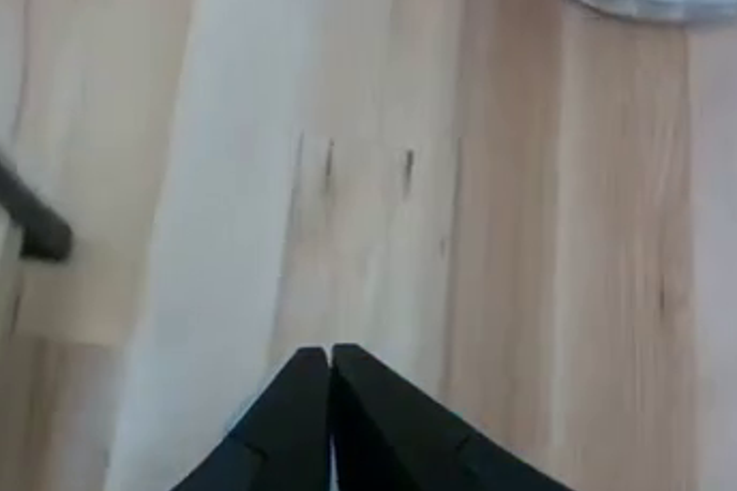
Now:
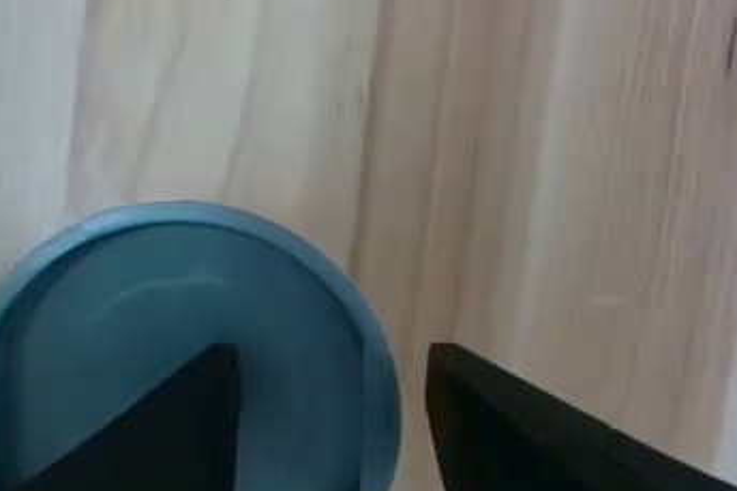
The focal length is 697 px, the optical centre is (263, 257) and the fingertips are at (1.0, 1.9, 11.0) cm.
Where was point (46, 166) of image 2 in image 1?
[252, 372]
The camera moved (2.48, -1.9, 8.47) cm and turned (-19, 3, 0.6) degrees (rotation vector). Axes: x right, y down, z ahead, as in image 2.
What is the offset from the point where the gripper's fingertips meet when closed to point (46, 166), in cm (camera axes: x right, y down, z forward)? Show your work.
In image 1: (252, 372)
Lens distortion: small
With the camera's turn undone = (252, 372) rotated by (19, -3, -0.6) degrees = (215, 139)
Disparity in x = 215 - 46 = 169 px
Pixels from centre = 215 - 263 = -48 px
Depth = (focal length * move right - pixels from centre * move ahead) / disparity = (697 * 2.48 - (-48) * 8.47) / 169 = (1728.56 - (-406.56)) / 169 = 2135.12 / 169 = 12.6 cm
Right of the camera = (x - centre x) * depth / focal length = (46 - 263) * 12.6 / 697 = -3.9 cm
Down from the camera = (y - centre y) * depth / focal length = (166 - 257) * 12.6 / 697 = -1.6 cm
Offset = (right, down, depth) - fingertips = (-3.9, -1.6, 12.6) - (1.0, 1.9, 11.0) = (-4.9, -3.5, 1.6) cm
If I closed now, would that point be between the fingertips? no
